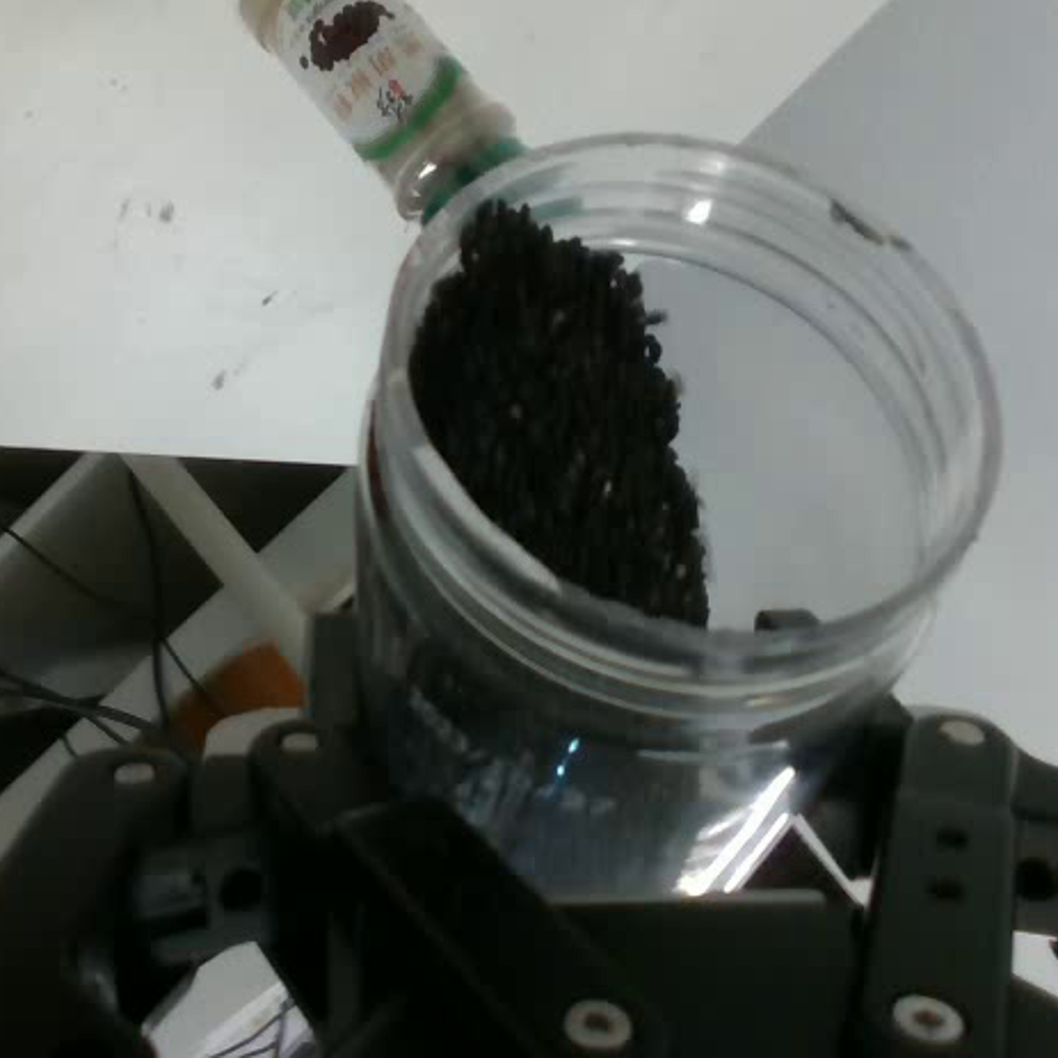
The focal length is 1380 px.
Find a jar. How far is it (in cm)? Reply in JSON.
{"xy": [348, 39], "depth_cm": 35.5}
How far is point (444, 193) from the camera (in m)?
0.346
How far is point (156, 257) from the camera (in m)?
0.448
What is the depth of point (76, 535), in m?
1.384
